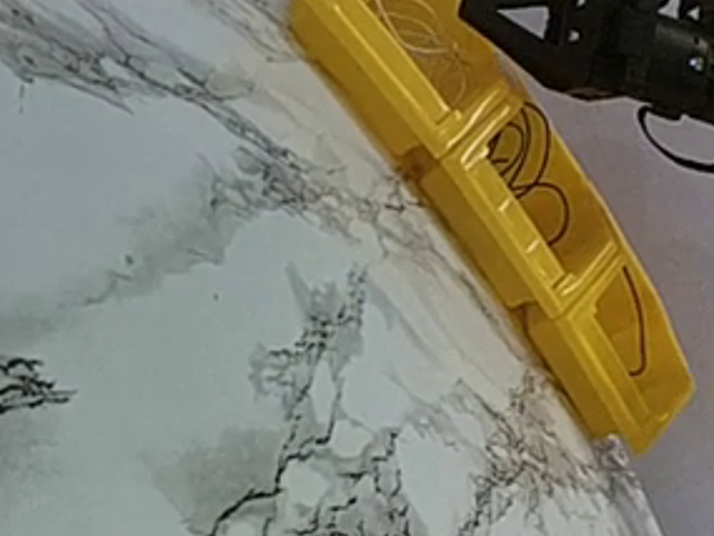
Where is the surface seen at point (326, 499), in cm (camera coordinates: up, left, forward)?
(-6.5, 0.8, 23.2)

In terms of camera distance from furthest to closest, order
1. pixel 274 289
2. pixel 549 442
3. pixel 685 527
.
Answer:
pixel 685 527 > pixel 549 442 > pixel 274 289

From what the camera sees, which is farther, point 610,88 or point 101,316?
point 610,88

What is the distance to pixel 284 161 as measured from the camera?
0.349m

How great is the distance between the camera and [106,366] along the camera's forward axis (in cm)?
18.5

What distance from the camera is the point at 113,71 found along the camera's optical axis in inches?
10.52

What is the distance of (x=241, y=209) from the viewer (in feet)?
0.945

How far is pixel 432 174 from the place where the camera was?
0.492 meters

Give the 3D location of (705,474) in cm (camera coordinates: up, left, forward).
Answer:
(-16.6, -29.8, 66.2)

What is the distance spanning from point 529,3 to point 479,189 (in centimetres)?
11.1

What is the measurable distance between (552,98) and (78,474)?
66.2cm

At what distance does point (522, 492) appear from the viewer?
1.249 feet

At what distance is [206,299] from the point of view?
237 mm

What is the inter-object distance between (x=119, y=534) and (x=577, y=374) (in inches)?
16.57

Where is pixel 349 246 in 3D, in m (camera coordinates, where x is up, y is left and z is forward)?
(0.009, 0.003, 0.356)

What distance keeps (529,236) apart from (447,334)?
120 millimetres

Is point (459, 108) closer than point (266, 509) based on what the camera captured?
No

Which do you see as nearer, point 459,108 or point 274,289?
point 274,289

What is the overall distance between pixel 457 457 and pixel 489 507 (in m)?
0.027

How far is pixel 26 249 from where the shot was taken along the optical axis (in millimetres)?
183

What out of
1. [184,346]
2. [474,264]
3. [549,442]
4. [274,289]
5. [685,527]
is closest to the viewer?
[184,346]

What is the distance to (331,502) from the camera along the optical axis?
0.235m

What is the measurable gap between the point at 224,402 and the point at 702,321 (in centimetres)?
56.5
